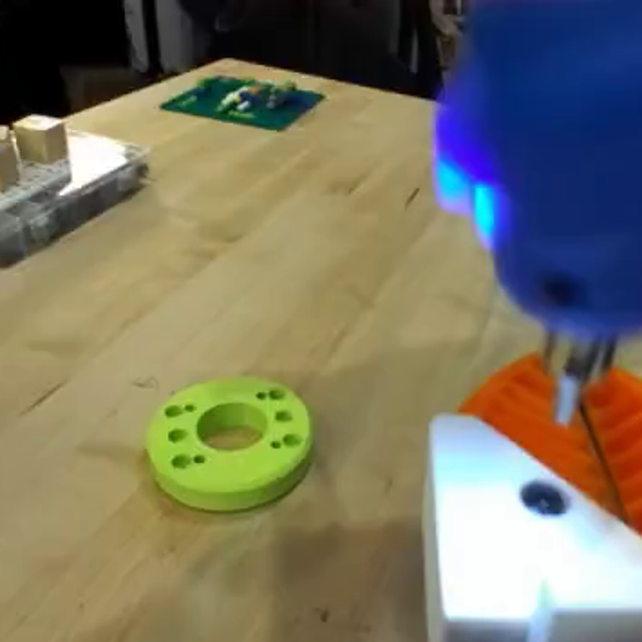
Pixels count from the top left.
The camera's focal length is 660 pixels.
How wide is the green disc at x=216, y=478 where the fingers would close on it?
a) 8.6 cm
b) 4.5 cm
c) 16.6 cm
-> a) 8.6 cm
